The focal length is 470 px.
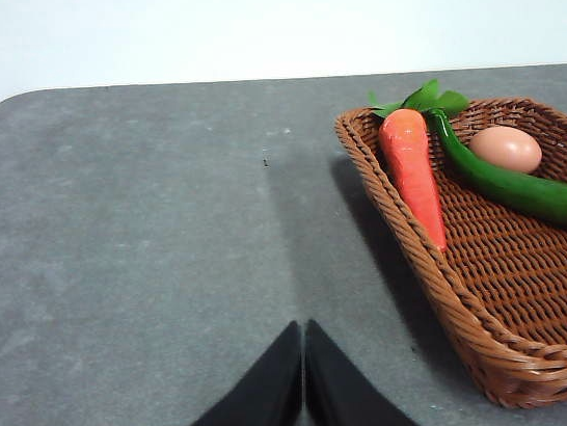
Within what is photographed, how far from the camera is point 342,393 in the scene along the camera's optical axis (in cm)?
8.3

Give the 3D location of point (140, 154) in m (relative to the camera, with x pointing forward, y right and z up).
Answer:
(0.513, -0.152, 0.063)

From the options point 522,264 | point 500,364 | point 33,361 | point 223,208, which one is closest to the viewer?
point 500,364

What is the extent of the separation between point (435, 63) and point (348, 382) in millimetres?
745

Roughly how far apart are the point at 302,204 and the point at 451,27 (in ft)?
1.552

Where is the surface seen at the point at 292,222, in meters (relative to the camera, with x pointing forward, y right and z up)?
(0.388, 0.007, -0.008)

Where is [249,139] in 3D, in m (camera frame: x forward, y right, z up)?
(0.535, -0.038, 0.083)

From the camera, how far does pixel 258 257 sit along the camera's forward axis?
1.153ft

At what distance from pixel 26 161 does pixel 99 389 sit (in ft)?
1.091

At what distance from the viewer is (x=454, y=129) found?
1.465 ft

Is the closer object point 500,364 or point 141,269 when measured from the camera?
point 500,364

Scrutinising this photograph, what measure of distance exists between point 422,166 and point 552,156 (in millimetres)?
132

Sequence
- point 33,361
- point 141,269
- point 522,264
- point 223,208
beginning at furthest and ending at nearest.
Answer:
point 223,208
point 141,269
point 522,264
point 33,361

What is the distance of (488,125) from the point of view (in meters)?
0.449

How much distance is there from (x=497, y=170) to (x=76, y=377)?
0.331 metres

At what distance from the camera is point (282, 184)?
444mm

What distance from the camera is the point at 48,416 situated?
0.247 m

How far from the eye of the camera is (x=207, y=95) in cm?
67.5

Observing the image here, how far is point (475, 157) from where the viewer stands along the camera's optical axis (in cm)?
39.2

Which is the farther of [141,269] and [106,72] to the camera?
[106,72]

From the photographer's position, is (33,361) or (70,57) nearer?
(33,361)

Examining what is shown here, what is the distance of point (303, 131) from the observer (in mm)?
550

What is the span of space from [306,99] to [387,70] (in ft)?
0.589
